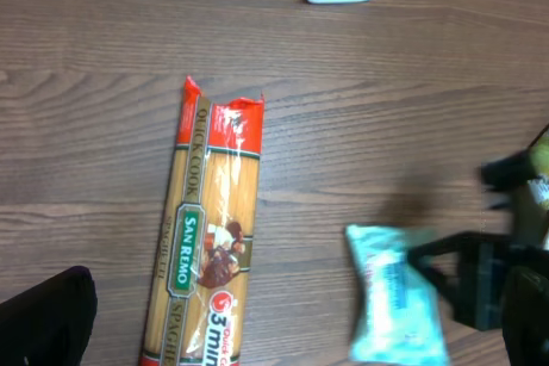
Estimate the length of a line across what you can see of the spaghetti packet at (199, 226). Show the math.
True span ≈ 8.0 cm
Edge pixels: (163, 221), (251, 234)
Apparent span = √((251 - 163)² + (234 - 221)²) = 89 px
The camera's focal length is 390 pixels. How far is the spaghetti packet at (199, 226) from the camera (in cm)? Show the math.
Depth = focal length · true span / apparent span = 390 · 8.0 / 89 = 35.1 cm
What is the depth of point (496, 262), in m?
0.282
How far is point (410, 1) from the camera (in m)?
0.479
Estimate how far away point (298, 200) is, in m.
0.404
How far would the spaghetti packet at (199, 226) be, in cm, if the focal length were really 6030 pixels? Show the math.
Depth = focal length · true span / apparent span = 6030 · 8.0 / 89 = 542.0 cm
